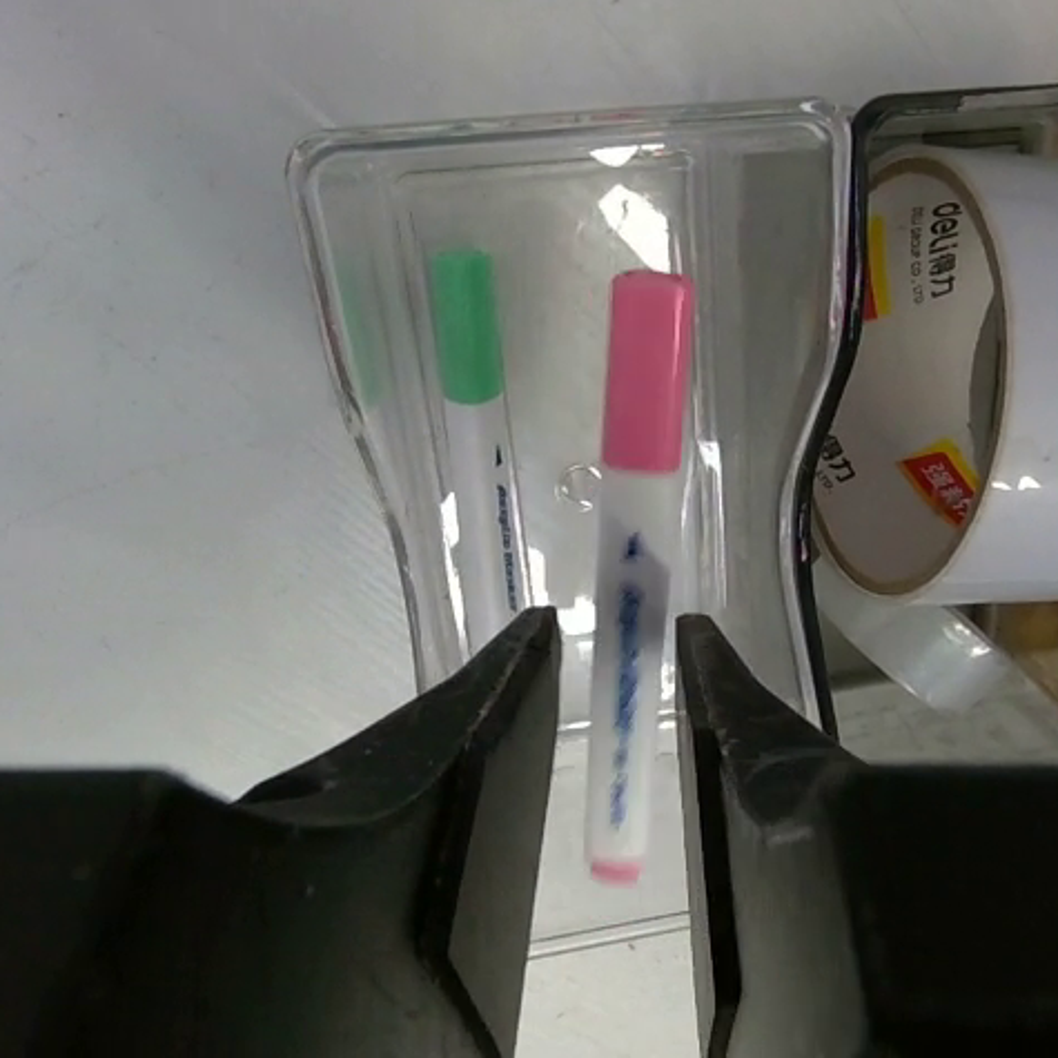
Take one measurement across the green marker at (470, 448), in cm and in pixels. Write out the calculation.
True size: about 1.3 cm
Edges: (448, 451), (506, 445)
Apparent size = sqrt((506 - 448)^2 + (451 - 445)^2) = 58 px
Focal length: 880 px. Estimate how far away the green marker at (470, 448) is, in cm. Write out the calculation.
Distance from the camera = focal length * true size / apparent size = 880 * 1.3 / 58 = 19.7 cm
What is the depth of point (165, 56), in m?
0.161
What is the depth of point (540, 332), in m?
0.195
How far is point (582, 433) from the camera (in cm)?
20.6
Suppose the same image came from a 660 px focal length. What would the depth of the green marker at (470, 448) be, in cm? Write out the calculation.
Distance from the camera = focal length * true size / apparent size = 660 * 1.3 / 58 = 14.8 cm
